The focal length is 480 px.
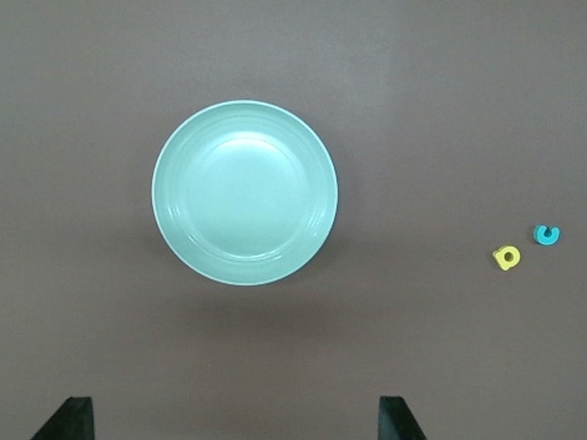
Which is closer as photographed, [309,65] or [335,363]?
[309,65]

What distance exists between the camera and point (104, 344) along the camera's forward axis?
55.8 centimetres

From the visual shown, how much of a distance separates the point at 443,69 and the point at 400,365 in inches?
13.34

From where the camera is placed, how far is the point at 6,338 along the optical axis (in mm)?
553

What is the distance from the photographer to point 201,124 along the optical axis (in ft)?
1.660

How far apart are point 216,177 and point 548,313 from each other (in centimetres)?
41.3

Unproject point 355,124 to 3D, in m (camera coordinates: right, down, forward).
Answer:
(0.067, -0.104, 0.529)

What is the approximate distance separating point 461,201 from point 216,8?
1.110 feet

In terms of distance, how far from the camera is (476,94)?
529 millimetres

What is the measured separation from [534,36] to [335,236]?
29.7cm

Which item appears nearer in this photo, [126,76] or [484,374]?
[126,76]

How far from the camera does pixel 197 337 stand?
561 millimetres

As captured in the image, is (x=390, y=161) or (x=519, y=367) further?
(x=519, y=367)

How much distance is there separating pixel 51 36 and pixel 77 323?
322 mm

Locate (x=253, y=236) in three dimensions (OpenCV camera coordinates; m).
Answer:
(-0.045, 0.018, 0.538)

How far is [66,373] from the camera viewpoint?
0.562 metres

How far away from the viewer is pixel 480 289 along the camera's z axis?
1.851ft

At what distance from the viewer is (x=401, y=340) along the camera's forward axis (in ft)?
1.872

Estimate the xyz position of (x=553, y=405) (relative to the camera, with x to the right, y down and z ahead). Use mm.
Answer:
(312, 223, 590)

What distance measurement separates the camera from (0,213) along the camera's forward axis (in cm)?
53.0

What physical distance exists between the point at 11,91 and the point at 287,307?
388mm
